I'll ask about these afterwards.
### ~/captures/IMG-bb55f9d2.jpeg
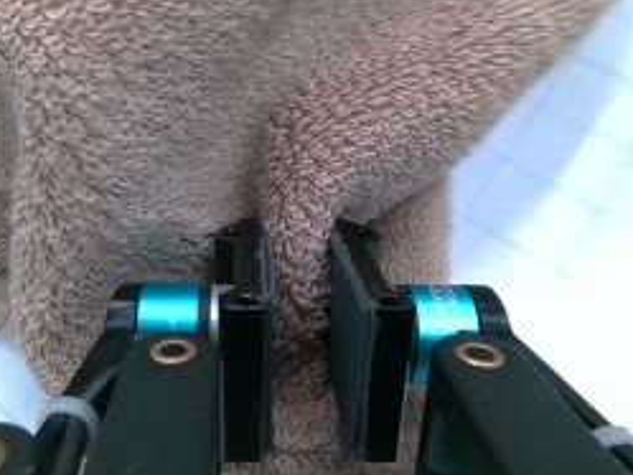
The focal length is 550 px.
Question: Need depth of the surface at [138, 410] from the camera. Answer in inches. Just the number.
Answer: 2.3

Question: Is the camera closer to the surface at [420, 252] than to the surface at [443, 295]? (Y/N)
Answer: N

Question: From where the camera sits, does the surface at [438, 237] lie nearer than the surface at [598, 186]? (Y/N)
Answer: Y

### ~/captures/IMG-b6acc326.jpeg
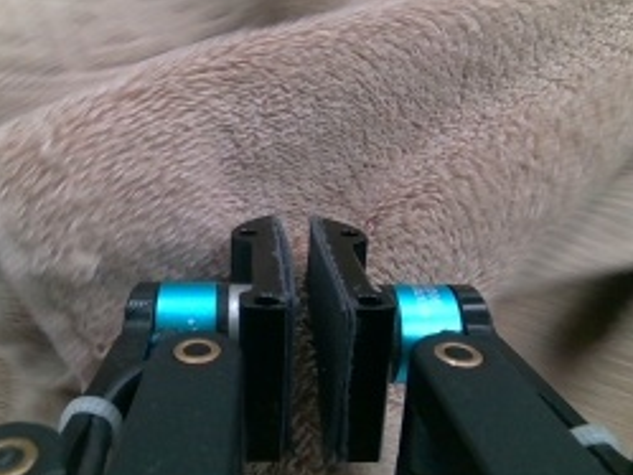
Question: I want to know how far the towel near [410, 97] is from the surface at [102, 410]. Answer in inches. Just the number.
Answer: 4.2

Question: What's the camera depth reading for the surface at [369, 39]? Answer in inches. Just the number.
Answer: 5.3

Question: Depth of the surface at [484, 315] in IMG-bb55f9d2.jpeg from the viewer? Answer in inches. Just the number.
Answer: 3.2

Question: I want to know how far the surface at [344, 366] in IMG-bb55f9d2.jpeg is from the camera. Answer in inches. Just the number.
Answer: 3.4

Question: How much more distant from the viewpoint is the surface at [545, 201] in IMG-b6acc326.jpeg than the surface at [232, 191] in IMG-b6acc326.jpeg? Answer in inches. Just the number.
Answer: 1.3

